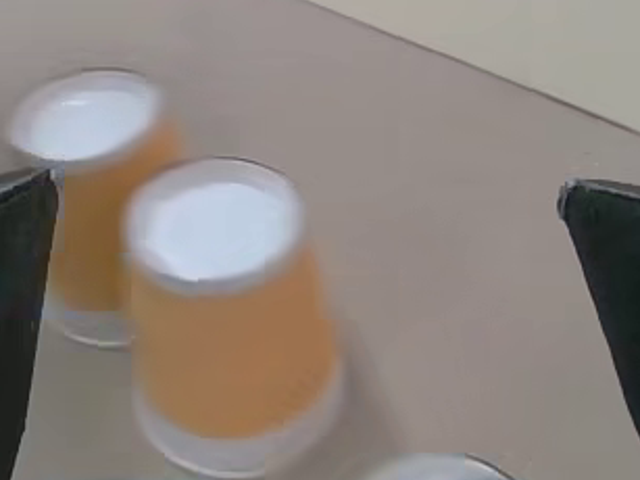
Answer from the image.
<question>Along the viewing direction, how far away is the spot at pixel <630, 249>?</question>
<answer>9.1 centimetres</answer>
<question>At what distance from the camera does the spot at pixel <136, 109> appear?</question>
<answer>28.3 centimetres</answer>
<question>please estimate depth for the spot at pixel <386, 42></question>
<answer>45.5 centimetres</answer>
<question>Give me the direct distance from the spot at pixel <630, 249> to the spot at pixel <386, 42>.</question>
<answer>38.0 centimetres</answer>
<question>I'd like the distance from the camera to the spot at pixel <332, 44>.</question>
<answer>45.6 centimetres</answer>
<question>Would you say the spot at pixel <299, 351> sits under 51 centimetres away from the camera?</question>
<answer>yes</answer>
